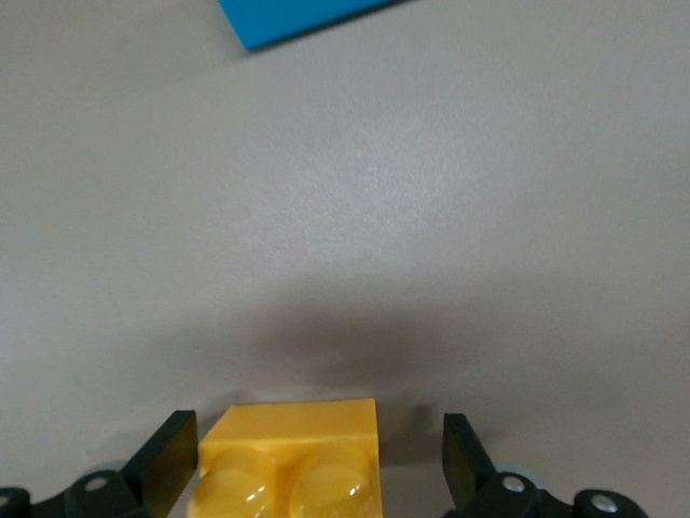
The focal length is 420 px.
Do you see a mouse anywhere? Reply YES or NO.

NO

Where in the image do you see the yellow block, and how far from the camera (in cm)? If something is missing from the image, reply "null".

(292, 458), 14.1cm

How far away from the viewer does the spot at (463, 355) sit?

Roughly 17.5cm from the viewpoint.

